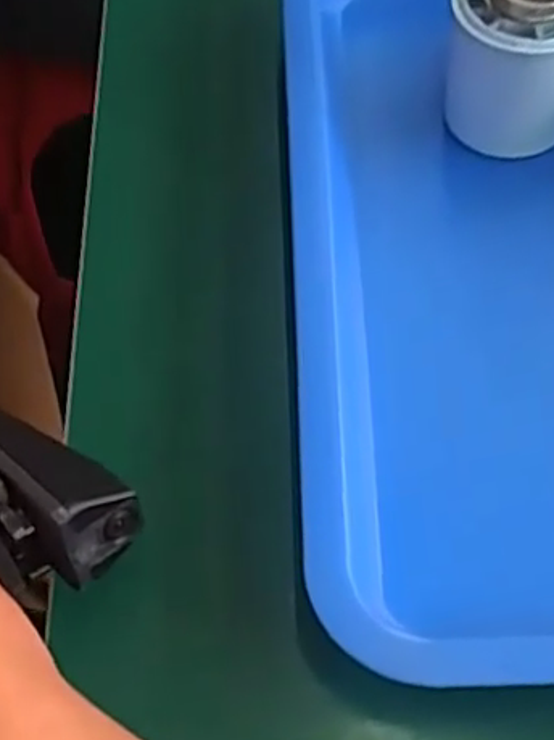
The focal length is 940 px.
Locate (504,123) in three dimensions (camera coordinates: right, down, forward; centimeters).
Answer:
(8.6, -9.1, 37.5)

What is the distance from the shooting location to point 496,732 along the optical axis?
27.5 centimetres

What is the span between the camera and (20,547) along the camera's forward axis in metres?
0.264

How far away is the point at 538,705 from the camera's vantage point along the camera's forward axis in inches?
10.98

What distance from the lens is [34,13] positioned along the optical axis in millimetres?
1236

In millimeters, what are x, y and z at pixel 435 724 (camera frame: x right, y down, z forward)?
(49, 110, 281)

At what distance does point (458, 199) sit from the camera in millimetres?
409

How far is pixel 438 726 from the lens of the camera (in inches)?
11.03

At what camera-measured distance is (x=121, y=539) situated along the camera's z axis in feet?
0.898

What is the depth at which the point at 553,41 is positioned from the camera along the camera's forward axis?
340 mm

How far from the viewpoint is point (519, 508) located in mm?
417

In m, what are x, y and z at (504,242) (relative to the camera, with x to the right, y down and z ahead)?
(0.095, -0.051, 0.406)
